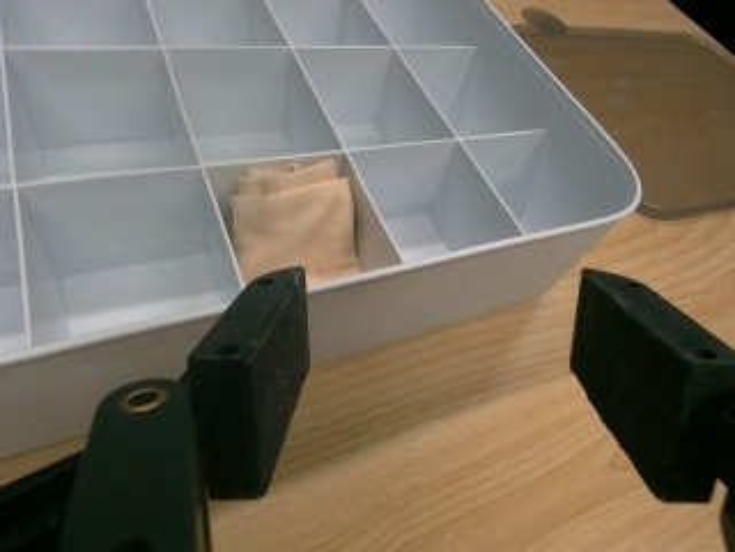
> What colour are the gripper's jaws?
Black
> Length of the straight line joining pixel 612,470 and the folded peach-coloured cloth near 290,219 in millimeters?
183 mm.
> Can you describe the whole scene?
A pale organiser box with many compartments sits on a light wood-grain surface, and one compartment holds a folded peach-coloured piece of fabric. Two dark gripper jaws reach in from the lower part of the view, and a translucent brownish flat item lies on the surface behind the box.
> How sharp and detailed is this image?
The image is slightly soft and grainy, but the main objects are still easy to make out.
> How far off is the folded peach-coloured cloth near 290,219 from whoever took this picture in millimeters?
200 mm.
